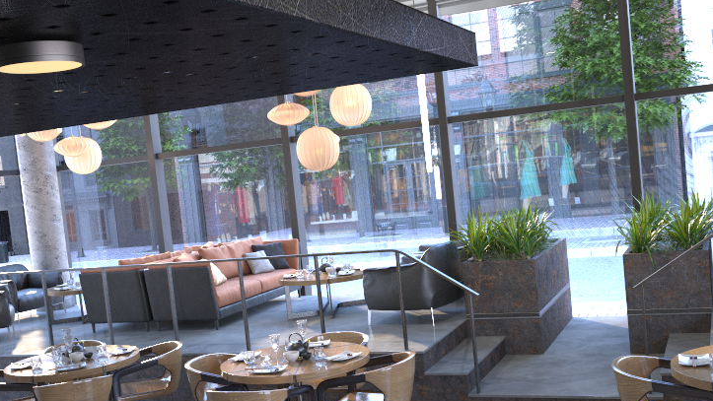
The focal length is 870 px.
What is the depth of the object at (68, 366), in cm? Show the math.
Edge pixels: (54, 369), (86, 364)
Actual span ≈ 25.4 cm
Span in pixels = sqrt((86 - 54)^2 + (369 - 364)^2) = 32 px
Depth = focal length * actual span / span in pixels = 870 * 25.4 / 32 = 690.6 cm
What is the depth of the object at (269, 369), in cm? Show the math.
Edge pixels: (246, 370), (287, 367)
Actual span ≈ 28.1 cm
Span in pixels = sqrt((287 - 246)^2 + (370 - 367)^2) = 41 px
Depth = focal length * actual span / span in pixels = 870 * 28.1 / 41 = 596.3 cm
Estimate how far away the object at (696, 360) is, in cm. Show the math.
Edge pixels: (678, 360), (710, 360)
Actual span ≈ 19.1 cm
Span in pixels = 710 - 678 = 32 px
Depth = focal length * actual span / span in pixels = 870 * 19.1 / 32 = 519.3 cm
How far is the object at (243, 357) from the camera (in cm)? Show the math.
Edge pixels: (232, 358), (261, 356)
Actual span ≈ 21.6 cm
Span in pixels = sqrt((261 - 232)^2 + (358 - 356)^2) = 29 px
Depth = focal length * actual span / span in pixels = 870 * 21.6 / 29 = 648.0 cm
